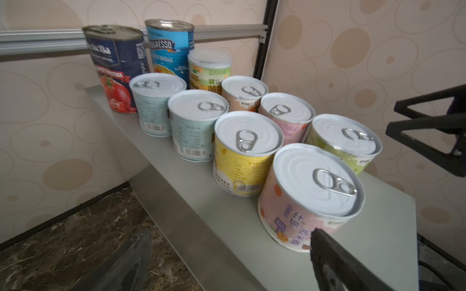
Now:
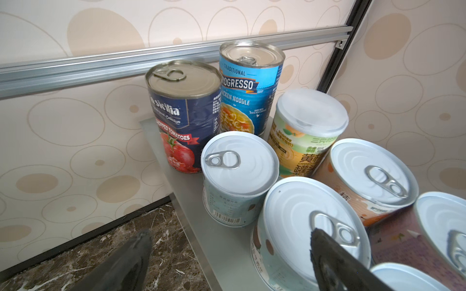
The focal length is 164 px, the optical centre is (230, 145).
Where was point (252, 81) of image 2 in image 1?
[169, 42]
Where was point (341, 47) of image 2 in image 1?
[263, 42]
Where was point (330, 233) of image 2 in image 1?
[208, 107]
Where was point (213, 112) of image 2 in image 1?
[139, 57]
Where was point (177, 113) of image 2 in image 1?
[108, 52]
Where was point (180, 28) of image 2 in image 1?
[117, 15]
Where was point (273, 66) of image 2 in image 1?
[183, 30]
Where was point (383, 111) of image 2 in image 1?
[298, 88]
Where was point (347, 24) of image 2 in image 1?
[264, 23]
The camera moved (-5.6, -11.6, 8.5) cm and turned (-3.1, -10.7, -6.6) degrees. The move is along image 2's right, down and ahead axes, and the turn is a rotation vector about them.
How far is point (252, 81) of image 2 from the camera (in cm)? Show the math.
In image 1: (169, 42)
Lens distortion: small, but non-square pixels can throw off triangulation
Depth ≈ 19.8 cm
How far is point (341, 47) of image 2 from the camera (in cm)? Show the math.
In image 1: (263, 42)
Lens distortion: small, but non-square pixels can throw off triangulation
Depth ≈ 53.6 cm
